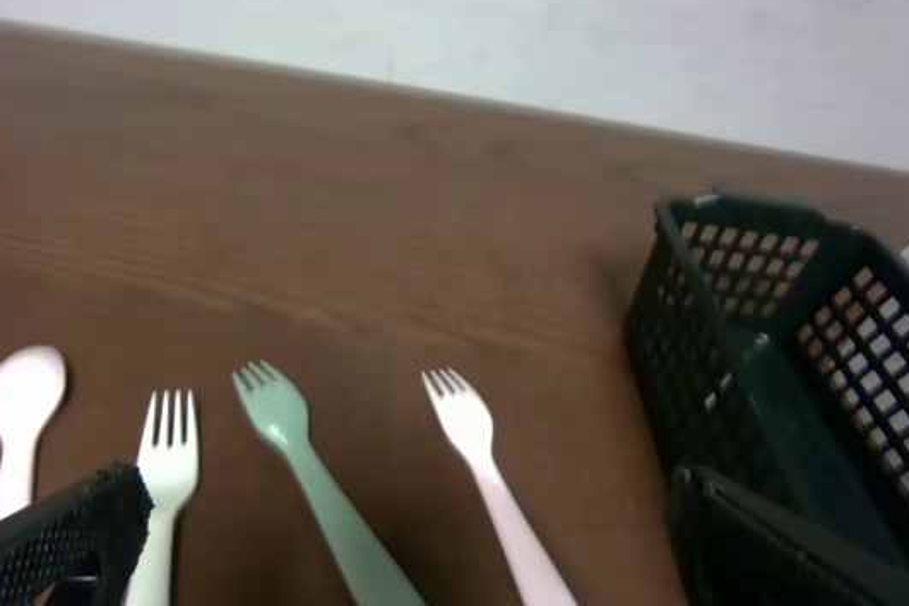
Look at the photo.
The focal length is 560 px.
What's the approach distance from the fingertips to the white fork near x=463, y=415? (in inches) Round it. Looks like 6 inches.
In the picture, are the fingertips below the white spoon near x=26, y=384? Yes.
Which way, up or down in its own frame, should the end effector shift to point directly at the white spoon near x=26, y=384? Go down.
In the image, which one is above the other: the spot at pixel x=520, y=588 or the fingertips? In the image, the fingertips are above the spot at pixel x=520, y=588.
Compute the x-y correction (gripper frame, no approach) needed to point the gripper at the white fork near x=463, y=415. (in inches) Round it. Move the gripper 1 inch to the right and 4 inches down.
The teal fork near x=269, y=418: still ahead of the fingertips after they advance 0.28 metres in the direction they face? no
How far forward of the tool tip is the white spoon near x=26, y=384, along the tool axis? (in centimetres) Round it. 14 centimetres.
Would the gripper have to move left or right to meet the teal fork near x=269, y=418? From what I can see, left.
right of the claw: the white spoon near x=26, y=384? no
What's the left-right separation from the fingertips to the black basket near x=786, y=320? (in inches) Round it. Around 9 inches to the right.
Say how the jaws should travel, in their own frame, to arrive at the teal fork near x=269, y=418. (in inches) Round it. The hand-frame displacement from the fingertips to the teal fork near x=269, y=418 is 2 inches to the left, 4 inches down and 5 inches forward.
